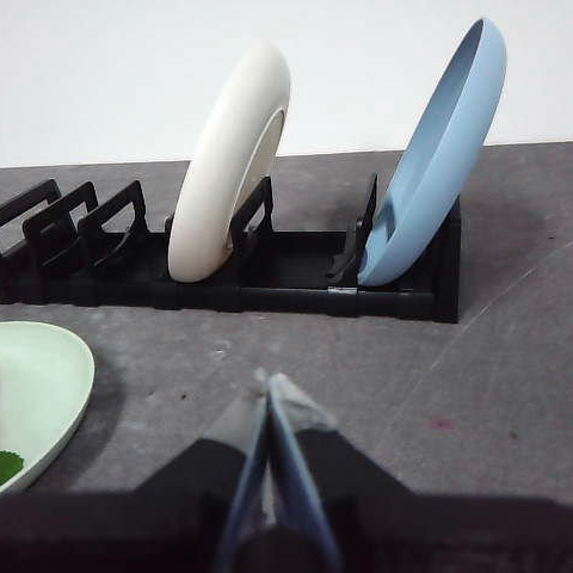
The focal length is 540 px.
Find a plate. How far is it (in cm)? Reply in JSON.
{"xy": [240, 137], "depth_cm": 34.6}
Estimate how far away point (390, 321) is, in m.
0.397
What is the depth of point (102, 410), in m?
0.352
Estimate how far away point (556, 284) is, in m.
0.411
